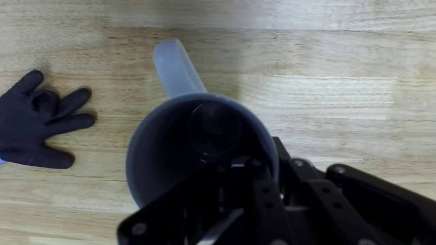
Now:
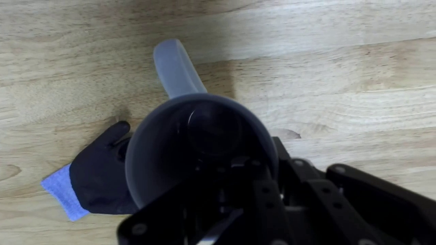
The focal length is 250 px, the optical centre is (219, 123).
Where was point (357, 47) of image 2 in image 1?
[265, 31]
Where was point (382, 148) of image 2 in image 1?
[285, 133]
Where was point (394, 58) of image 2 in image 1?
[299, 46]
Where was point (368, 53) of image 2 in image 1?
[275, 37]
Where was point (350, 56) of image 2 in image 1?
[258, 38]
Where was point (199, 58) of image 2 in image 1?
[118, 21]
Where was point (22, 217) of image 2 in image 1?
out of view
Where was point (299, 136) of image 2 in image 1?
hidden
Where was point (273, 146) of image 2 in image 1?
on the gripper
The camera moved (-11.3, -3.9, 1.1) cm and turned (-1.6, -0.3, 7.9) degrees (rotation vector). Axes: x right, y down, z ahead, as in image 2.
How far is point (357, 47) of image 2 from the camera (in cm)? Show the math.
In image 1: (265, 31)
Lens distortion: small
Corrected for the turn = (265, 31) rotated by (1.6, 0.3, -7.9) degrees = (253, 17)
Shift in x = 253 - 357 = -104 px
Pixels from centre = 253 - 219 = 34 px
Depth = (focal length * move right - pixels from centre * move ahead) / shift = (250 * (-11.3) - 34 * 1.1) / (-104) = (-2825 - 37.4) / (-104) = -2862.4 / (-104) = 27.5 cm
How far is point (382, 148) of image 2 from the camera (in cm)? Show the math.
In image 1: (285, 133)
Lens distortion: small
Corrected for the turn = (285, 133) rotated by (1.6, 0.3, -7.9) degrees = (287, 117)
Shift in x = 287 - 382 = -95 px
Pixels from centre = 287 - 219 = 68 px
Depth = (focal length * move right - pixels from centre * move ahead) / shift = (250 * (-11.3) - 68 * 1.1) / (-95) = (-2825 - 74.8) / (-95) = -2899.8 / (-95) = 30.5 cm
